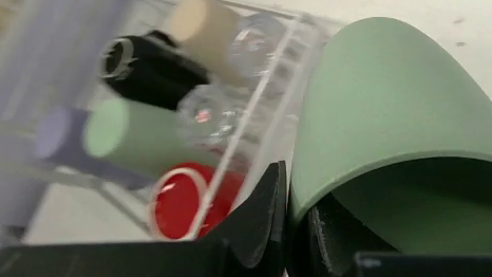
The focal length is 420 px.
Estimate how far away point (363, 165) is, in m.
0.095
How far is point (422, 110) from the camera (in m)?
0.108
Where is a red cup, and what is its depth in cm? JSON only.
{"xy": [181, 188], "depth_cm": 38.2}
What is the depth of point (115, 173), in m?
0.484
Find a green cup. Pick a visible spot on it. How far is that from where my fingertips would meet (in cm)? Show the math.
Where the fingertips would meet: pixel (294, 158), depth ≈ 14.9 cm
Green cup: pixel (129, 133), depth ≈ 38.3 cm
Forward = object depth − fingertip depth = 38.3 − 14.9 = 23.4 cm
Right of the fingertips ≈ -15.5 cm
Down from the fingertips ≈ 0.6 cm
Straight-line distance = √(forward² + right² + down²) = √(23.4² + (-15.5)² + 0.6²) = 28.1 cm
